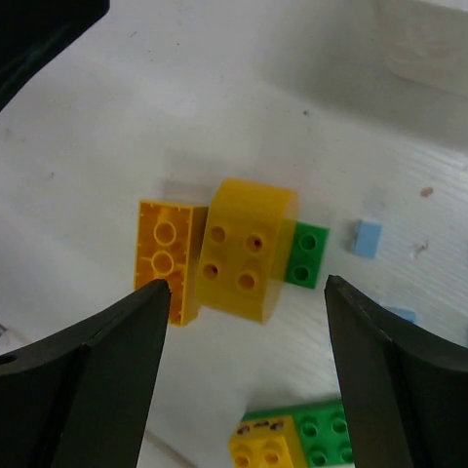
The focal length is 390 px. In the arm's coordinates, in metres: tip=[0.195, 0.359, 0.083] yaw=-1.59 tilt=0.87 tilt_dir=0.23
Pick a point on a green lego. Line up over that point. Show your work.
Green lego: pixel (309, 239)
Spot straight below the gripper: (255, 281)
Offset right in the picture ≈ 0.017 m
Offset up in the picture ≈ 0.015 m
Picture right, in the arm's axes = (cos(yaw), sin(yaw)) = (cos(-1.59), sin(-1.59)) = (-0.019, -1.000)
Picture up, in the arm's axes = (-sin(yaw), cos(yaw)) = (1.000, -0.019)
Move = offset right × picture right + offset up × picture up = 0.017 × (-0.019, -1.000) + 0.015 × (1.000, -0.019) = (0.015, -0.017) m
Target = tip + move = (0.195, 0.359) + (0.015, -0.017) = (0.210, 0.342) m
Distance to move = √(0.015² + (-0.017)²) = 0.023 m
Lined up already (within 0.02 m)? 0.023 ≥ 0.02, so no
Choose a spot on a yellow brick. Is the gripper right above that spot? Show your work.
Yellow brick: pixel (253, 214)
Spot straight below the gripper: (255, 281)
Offset right in the picture ≈ -0.001 m
Offset up in the picture ≈ 0.027 m
Picture right, in the arm's axes = (cos(yaw), sin(yaw)) = (cos(-1.59), sin(-1.59)) = (-0.019, -1.000)
Picture up, in the arm's axes = (-sin(yaw), cos(yaw)) = (1.000, -0.019)
Move = offset right × picture right + offset up × picture up = -0.001 × (-0.019, -1.000) + 0.027 × (1.000, -0.019) = (0.027, 0.000) m
Target = tip + move = (0.195, 0.359) + (0.027, 0.000) = (0.222, 0.359) m
Distance to move = √(0.027² + 0.000²) = 0.027 m
Lined up (within 0.02 m)? 0.027 ≥ 0.02, so no
